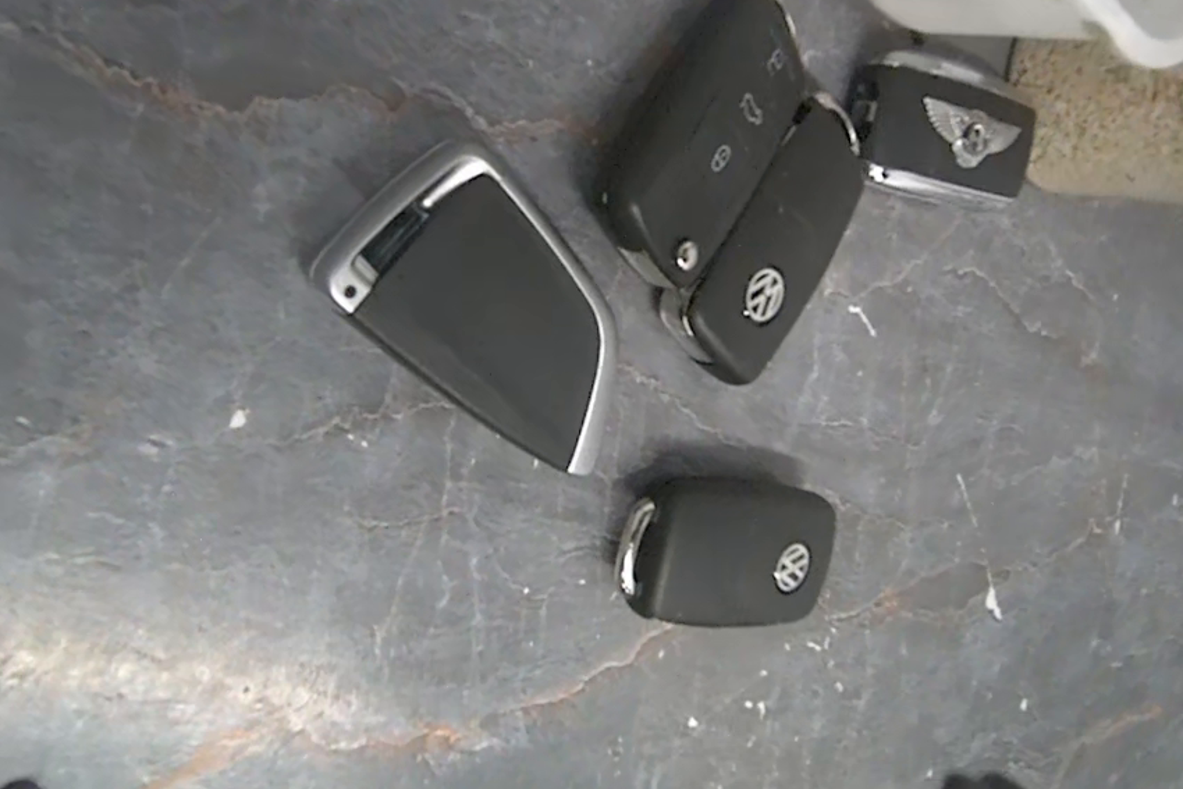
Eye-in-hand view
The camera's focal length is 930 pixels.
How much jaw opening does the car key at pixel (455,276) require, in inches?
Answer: 1.5 in
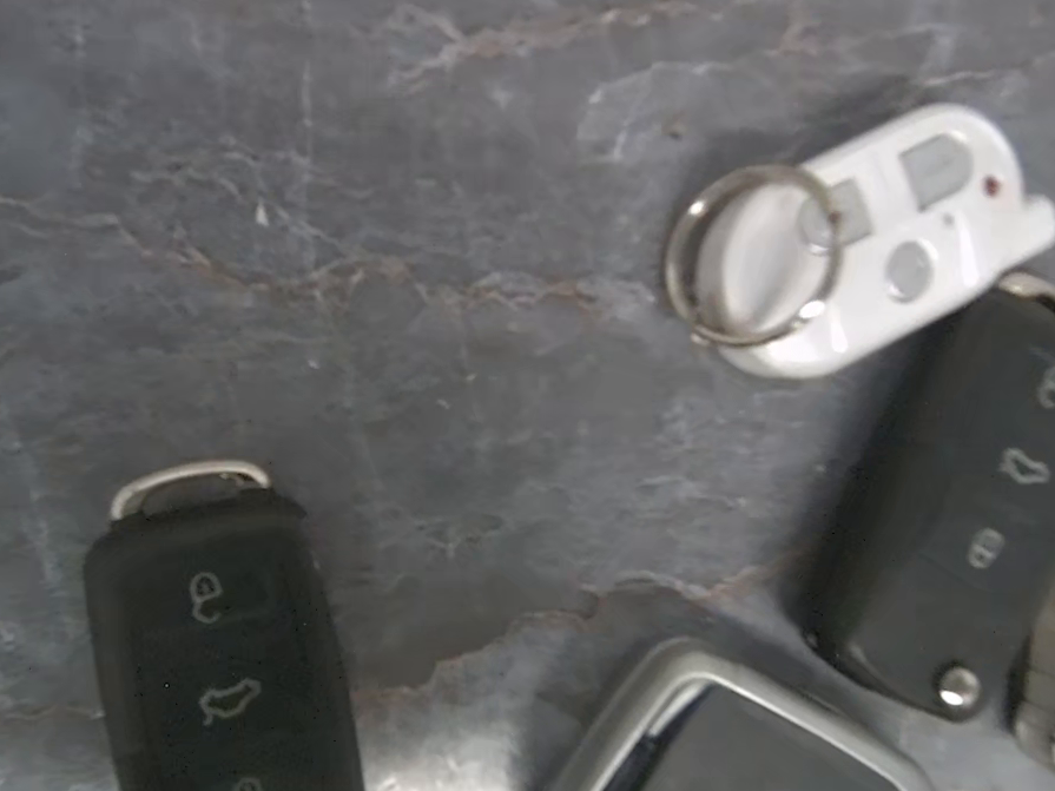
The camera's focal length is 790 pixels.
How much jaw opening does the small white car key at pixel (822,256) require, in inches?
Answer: 1.2 in
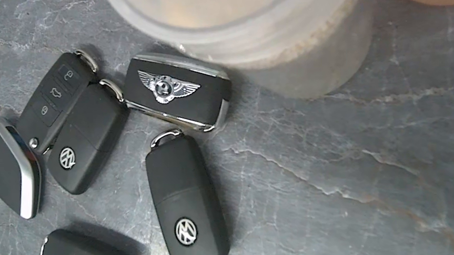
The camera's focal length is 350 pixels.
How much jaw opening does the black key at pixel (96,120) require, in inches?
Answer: 1.4 in
